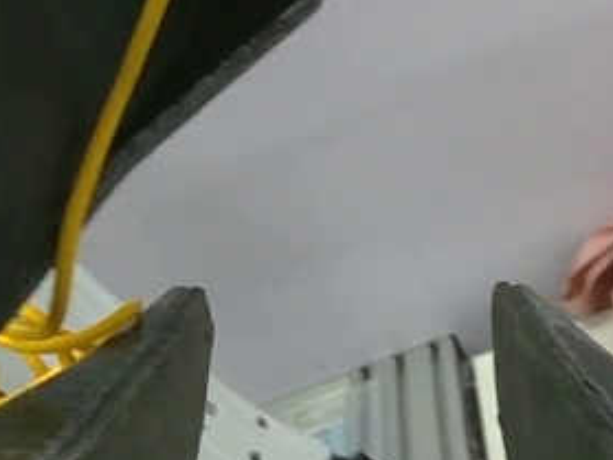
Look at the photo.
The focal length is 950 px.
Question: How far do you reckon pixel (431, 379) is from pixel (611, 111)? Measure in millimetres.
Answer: 239 mm.

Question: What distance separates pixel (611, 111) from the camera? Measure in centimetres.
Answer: 66 cm.

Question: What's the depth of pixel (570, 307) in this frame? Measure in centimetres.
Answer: 68 cm.

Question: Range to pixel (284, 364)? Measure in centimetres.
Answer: 78 cm.

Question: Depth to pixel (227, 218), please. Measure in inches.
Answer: 28 in.

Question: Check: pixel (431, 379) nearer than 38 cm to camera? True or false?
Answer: False.

